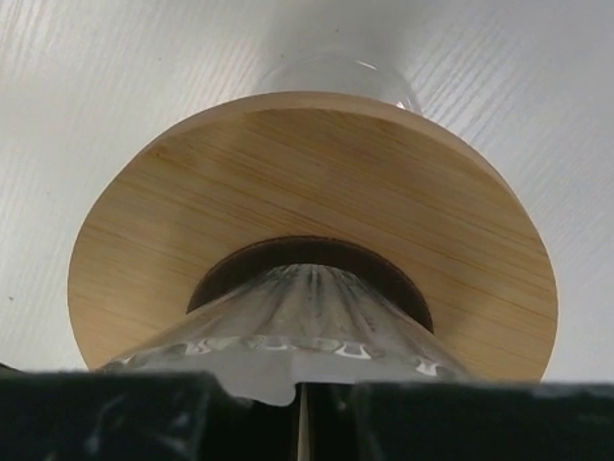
Input: Is it the case that the surface at (420, 167) lies farther from the camera than the surface at (109, 114)?
Output: No.
Input: How far into the scene is the surface at (430, 127), counting from the camera? Use a full sentence.
Output: Relative to the camera, the surface at (430, 127) sits at a depth of 10.8 cm.
Input: How much distance separates the camera from the surface at (81, 314)? Use a full sentence.
Output: The surface at (81, 314) is at a depth of 13.1 cm.
Input: Need to know the nearer one: the surface at (233, 7) or the surface at (368, 370). Use a full sentence.
Output: Measured from the camera, the closer of the surface at (233, 7) and the surface at (368, 370) is the surface at (368, 370).
Input: What's the distance from my viewpoint to the surface at (64, 115)? Use a full sentence.
Output: The surface at (64, 115) has a depth from the camera of 25.7 cm.
Input: Not the pixel distance, the real one: how far is the surface at (430, 127) from the surface at (420, 167)? Use a full sentence.
Output: The actual distance between the surface at (430, 127) and the surface at (420, 167) is close to 1.0 cm.
